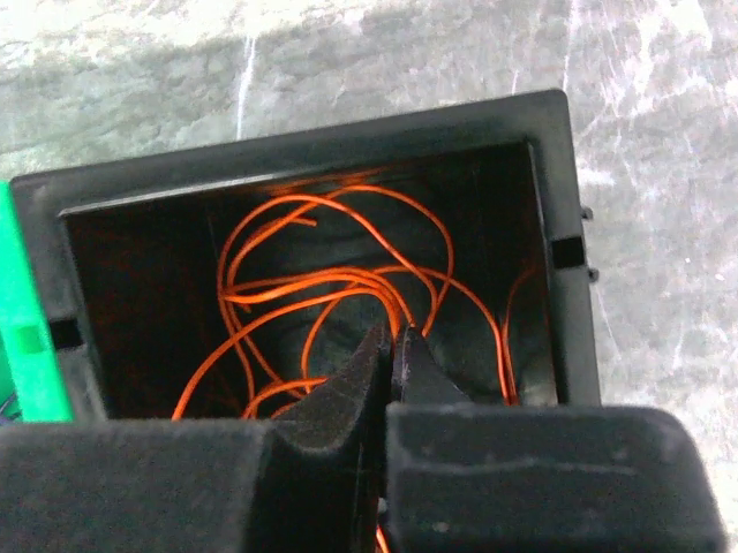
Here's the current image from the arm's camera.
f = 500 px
Is the black bin at pixel (303, 138) out past 20 cm from the camera? Reply YES or NO.
NO
Farther one, point (114, 168) or point (202, 219)?
point (202, 219)
I'd like the distance from the camera to point (54, 136).
19.2 cm
distance camera point (520, 296)
13.7 cm
How much distance separates the camera from point (403, 323)?
18.8 cm
